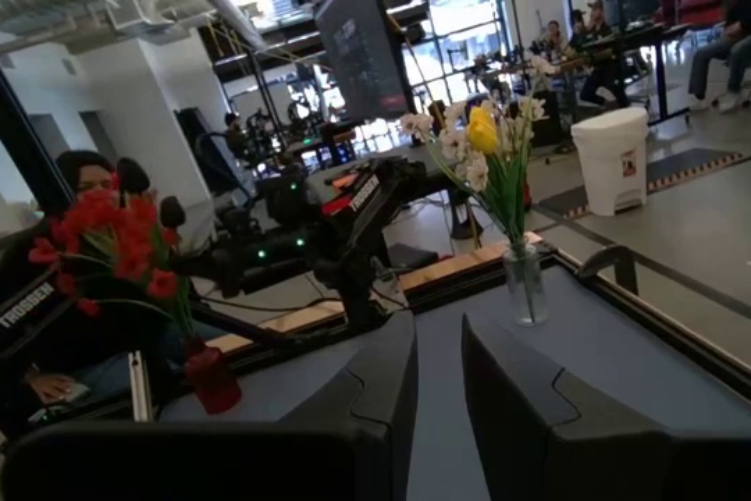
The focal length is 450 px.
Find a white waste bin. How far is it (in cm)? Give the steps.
Position in the image: (609, 134)
Opposite edges: (607, 114), (629, 204)
Size in the image = sqrt((629 - 607)^2 + (204 - 114)^2) = 93 px
Physical size ≈ 61.6 cm
Depth = focal length * physical size / size in the image = 450 * 61.6 / 93 = 298.1 cm
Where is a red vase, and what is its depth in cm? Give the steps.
Position in the image: (210, 377)
Opposite edges: (192, 343), (227, 408)
Size in the image = sqrt((227 - 192)^2 + (408 - 343)^2) = 74 px
Physical size ≈ 11.7 cm
Depth = focal length * physical size / size in the image = 450 * 11.7 / 74 = 71.1 cm
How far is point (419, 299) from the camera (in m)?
0.827
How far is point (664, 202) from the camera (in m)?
3.010
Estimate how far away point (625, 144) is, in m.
2.818
